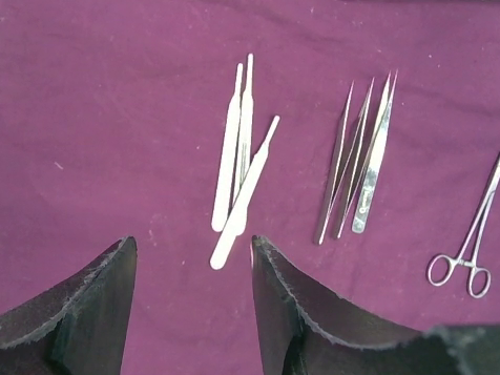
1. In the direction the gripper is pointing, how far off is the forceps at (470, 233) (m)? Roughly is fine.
0.12 metres
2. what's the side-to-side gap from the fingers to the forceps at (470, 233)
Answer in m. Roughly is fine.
Right: 0.24 metres
